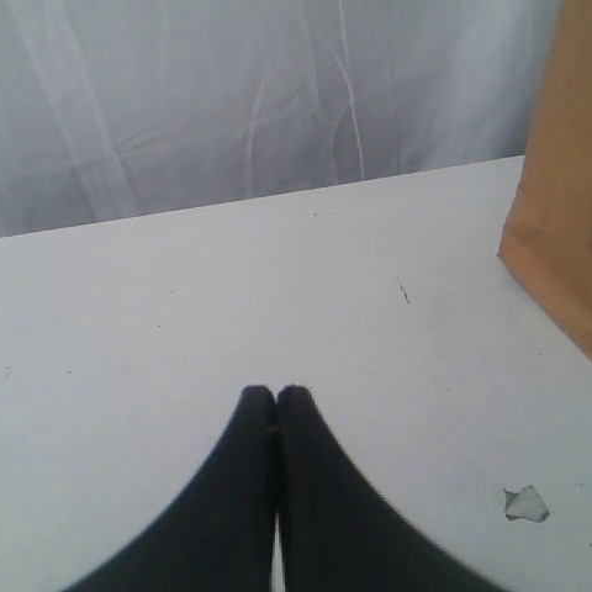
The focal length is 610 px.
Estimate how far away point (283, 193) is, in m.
0.776
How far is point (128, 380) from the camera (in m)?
0.428
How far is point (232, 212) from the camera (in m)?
0.707
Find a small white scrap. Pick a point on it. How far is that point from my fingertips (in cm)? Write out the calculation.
Where the fingertips would meet: at (275, 430), depth ≈ 12.0 cm
Small white scrap: at (524, 505), depth ≈ 28.3 cm
Ahead = object depth - fingertip depth = 28.3 - 12.0 = 16.3 cm
Right of the fingertips ≈ 11.8 cm
Down from the fingertips ≈ 7.7 cm
Total distance = √(ahead² + right² + down²) = √(16.3² + 11.8² + 7.7²) = 21.5 cm
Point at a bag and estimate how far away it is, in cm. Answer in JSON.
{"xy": [582, 237], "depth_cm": 34.4}
